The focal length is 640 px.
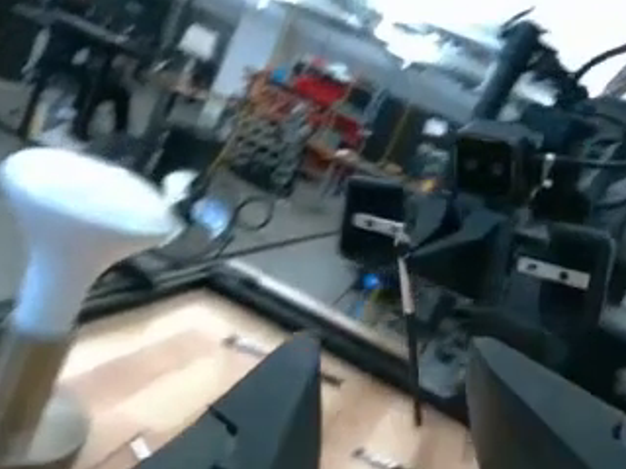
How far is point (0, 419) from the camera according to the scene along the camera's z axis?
32.4 cm

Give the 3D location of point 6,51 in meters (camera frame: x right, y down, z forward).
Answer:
(-1.821, -1.089, 3.889)

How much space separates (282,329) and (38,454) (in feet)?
0.89

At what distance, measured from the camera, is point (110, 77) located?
3.46 metres

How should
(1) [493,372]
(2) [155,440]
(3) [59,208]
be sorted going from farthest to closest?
1. (2) [155,440]
2. (3) [59,208]
3. (1) [493,372]

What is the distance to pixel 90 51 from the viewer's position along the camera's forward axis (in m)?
3.44

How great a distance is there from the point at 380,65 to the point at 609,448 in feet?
13.21

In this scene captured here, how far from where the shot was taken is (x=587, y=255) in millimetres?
368

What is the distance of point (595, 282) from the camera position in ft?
1.22

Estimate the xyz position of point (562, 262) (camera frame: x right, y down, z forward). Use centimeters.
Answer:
(15.1, 1.7, 37.4)

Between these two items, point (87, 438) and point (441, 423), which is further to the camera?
point (441, 423)

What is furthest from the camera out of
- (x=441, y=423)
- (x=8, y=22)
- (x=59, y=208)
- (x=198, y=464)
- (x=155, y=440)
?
(x=8, y=22)

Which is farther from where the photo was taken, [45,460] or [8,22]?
[8,22]

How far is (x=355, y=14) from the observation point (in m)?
3.94

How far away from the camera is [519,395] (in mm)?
80

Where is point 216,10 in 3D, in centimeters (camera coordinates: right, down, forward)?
(-58.6, -136.7, 394.1)

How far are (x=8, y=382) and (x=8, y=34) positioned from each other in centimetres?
410.0

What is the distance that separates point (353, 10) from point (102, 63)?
1527mm

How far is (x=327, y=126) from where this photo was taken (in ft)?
12.49

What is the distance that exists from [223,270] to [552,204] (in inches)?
13.30

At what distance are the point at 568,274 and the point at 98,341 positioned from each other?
0.31m

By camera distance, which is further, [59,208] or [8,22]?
[8,22]

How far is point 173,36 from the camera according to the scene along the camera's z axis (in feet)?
12.47
